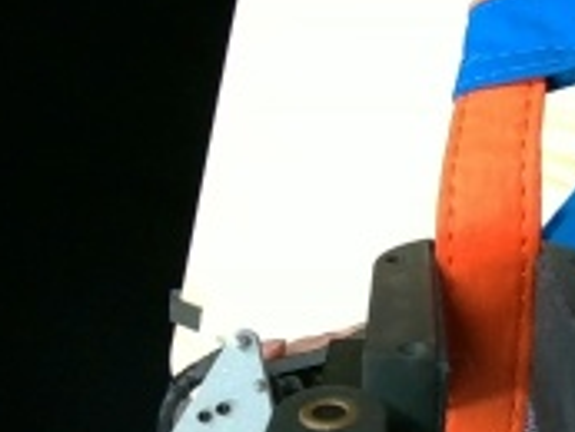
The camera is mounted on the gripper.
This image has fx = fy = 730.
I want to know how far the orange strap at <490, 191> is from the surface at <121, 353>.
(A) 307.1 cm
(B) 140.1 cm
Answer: B
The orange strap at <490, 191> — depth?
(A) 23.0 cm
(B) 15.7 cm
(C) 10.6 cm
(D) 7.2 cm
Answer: C
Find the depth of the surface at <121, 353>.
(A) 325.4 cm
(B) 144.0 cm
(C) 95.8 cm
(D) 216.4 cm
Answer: B
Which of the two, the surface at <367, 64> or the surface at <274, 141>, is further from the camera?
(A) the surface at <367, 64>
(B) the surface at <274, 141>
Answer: B
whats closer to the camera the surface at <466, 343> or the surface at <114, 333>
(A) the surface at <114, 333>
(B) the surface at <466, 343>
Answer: B
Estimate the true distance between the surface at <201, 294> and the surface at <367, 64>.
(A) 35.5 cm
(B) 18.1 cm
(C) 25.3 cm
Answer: C
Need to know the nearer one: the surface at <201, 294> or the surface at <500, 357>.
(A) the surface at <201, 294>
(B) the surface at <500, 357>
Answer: B
